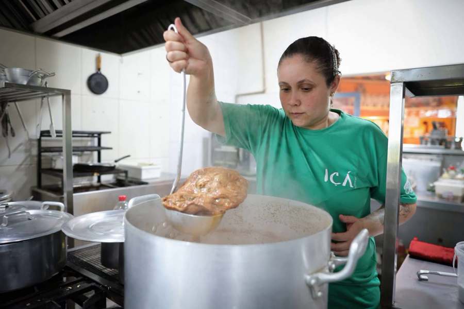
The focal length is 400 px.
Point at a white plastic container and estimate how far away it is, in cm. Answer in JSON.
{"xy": [142, 170], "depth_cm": 304.2}
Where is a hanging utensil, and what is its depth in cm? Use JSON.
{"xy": [50, 114], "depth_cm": 189.5}
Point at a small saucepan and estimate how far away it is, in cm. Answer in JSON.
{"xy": [96, 166], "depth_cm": 264.9}
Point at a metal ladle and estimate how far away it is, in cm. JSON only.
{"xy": [175, 215], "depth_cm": 107.5}
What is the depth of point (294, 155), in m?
1.458
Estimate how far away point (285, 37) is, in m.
4.250
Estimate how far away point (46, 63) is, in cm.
269.2
